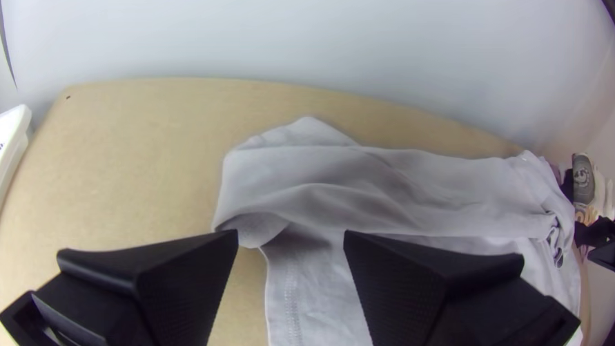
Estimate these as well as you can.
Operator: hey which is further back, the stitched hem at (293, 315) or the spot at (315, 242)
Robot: Between the stitched hem at (293, 315) and the spot at (315, 242), the more distant from the lens is the spot at (315, 242).
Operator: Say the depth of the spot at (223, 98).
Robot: Along the camera's viewing axis, the spot at (223, 98) is 21.5 cm out.
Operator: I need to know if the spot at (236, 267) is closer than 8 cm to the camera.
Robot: No.
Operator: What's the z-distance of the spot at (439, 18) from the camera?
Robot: From the lens, the spot at (439, 18) is about 28.0 cm away.
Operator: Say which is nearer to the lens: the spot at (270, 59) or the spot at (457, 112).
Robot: In this photo, of the spot at (270, 59) and the spot at (457, 112), the one closer to the camera is the spot at (270, 59).
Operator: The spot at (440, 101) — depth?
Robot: As far as I can tell, the spot at (440, 101) is 42.4 cm from the camera.
